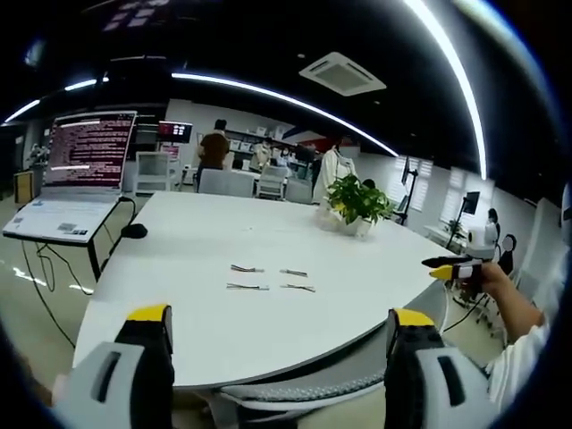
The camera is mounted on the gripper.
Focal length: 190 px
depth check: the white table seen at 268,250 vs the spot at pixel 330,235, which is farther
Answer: spot at pixel 330,235
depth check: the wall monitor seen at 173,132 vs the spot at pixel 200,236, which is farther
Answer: wall monitor seen at 173,132
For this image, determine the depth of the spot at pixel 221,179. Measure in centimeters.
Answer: 144.5
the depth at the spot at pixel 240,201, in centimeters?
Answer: 122.5
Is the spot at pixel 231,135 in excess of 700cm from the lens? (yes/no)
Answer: no
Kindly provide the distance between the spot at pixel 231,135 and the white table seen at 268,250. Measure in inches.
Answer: 214.1
